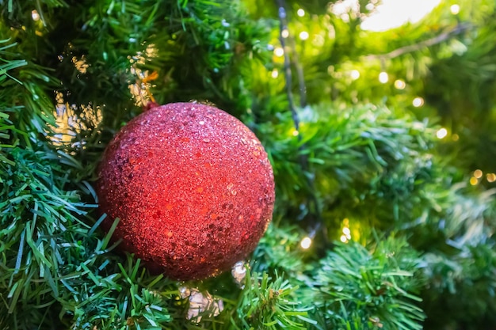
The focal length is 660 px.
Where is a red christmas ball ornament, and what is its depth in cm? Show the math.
Location: (187, 190)
Edge pixels: (124, 127), (249, 252)
Size in the image = √((249 − 124)² + (252 − 127)²) = 177 px
True size ≈ 8.0 cm
Depth = focal length × true size / size in the image = 660 × 8.0 / 177 = 29.8 cm
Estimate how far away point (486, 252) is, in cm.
41.2
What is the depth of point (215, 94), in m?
0.36
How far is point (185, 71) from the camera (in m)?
0.35
